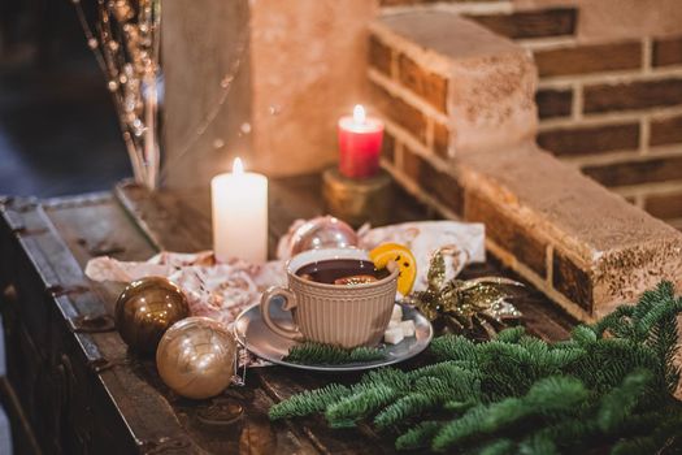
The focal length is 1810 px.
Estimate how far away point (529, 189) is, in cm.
165.3
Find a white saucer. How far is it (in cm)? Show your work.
Pixel: (281, 346)
Opposite edges: (237, 336), (426, 346)
Size in pixels = √((426 - 237)² + (346 - 336)²) = 189 px
True size ≈ 15.5 cm
Distance = focal length × true size / size in pixels = 1810 × 15.5 / 189 = 148.4 cm
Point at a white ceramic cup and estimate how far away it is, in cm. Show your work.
Pixel: (333, 303)
Opposite edges: (261, 298), (392, 308)
Size in pixels = √((392 - 261)² + (308 - 298)²) = 131 px
True size ≈ 10.5 cm
Distance = focal length × true size / size in pixels = 1810 × 10.5 / 131 = 145.1 cm
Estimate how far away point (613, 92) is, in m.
1.98
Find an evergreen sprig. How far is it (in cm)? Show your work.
Pixel: (331, 354)
Opposite edges: (287, 354), (385, 355)
Size in pixels = √((385 - 287)² + (355 - 354)²) = 98 px
True size ≈ 7.7 cm
Distance = focal length × true size / size in pixels = 1810 × 7.7 / 98 = 142.2 cm
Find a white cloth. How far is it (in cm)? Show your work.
Pixel: (253, 280)
Opposite edges: (94, 280), (483, 241)
Size in pixels = √((483 - 94)² + (280 - 241)²) = 391 px
True size ≈ 34.7 cm
Distance = focal length × true size / size in pixels = 1810 × 34.7 / 391 = 160.6 cm
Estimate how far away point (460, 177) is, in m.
1.74
